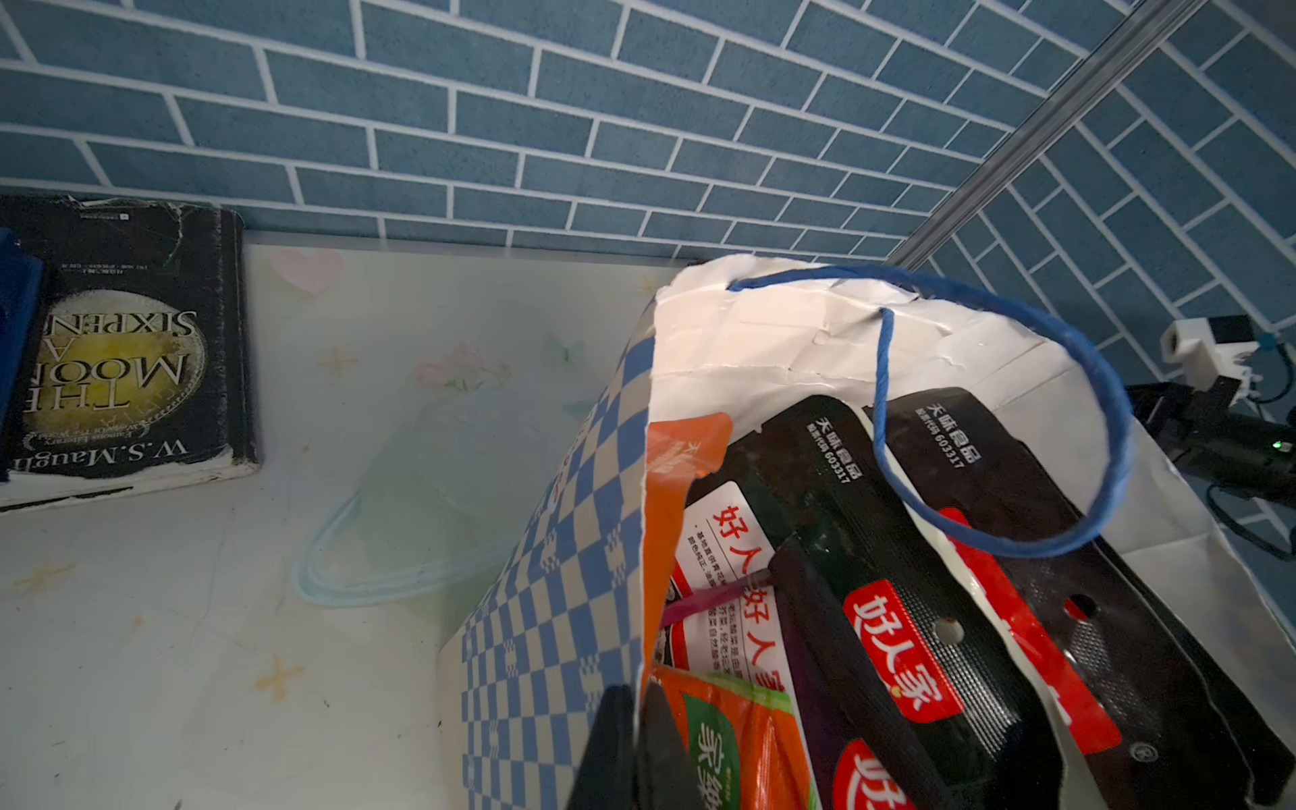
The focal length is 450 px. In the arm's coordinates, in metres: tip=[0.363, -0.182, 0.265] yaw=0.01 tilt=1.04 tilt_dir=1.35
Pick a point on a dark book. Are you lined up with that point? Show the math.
Dark book: pixel (128, 417)
Spot straight below the gripper: (492, 710)
Gap right in the picture ≈ -0.246 m
Gap up in the picture ≈ 0.148 m
Picture right, in the arm's axes = (cos(yaw), sin(yaw)) = (cos(0.01), sin(0.01)) = (1.000, 0.010)
Picture up, in the arm's axes = (-sin(yaw), cos(yaw)) = (-0.010, 1.000)
Move = gap right * picture right + gap up * picture up = -0.246 * (1.000, 0.010) + 0.148 * (-0.010, 1.000) = (-0.247, 0.146) m
Target = tip + move = (0.363, -0.182) + (-0.247, 0.146) = (0.116, -0.036) m
Length of the move = sqrt((-0.247)^2 + 0.146^2) = 0.287 m
Lined up (within 0.02 m)? 0.287 >= 0.02, so no
